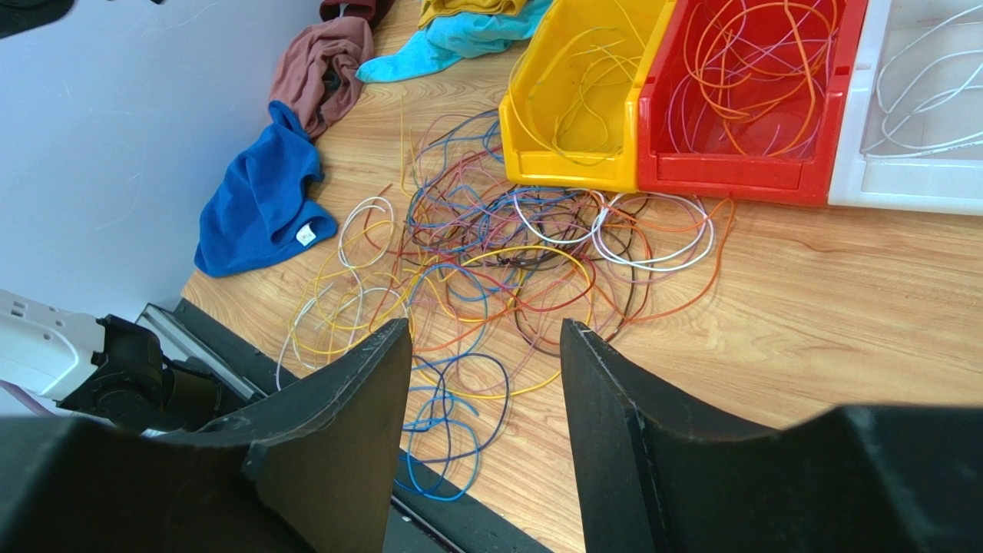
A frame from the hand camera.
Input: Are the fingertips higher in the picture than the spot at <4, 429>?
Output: yes
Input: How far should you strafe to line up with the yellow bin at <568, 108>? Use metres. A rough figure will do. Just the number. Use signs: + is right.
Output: +0.08
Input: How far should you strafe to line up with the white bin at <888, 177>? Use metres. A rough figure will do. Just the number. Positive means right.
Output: +0.23
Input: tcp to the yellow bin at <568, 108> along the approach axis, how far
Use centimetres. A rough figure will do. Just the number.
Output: 34
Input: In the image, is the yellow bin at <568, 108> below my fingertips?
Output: no
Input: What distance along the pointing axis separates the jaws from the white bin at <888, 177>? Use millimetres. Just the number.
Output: 137
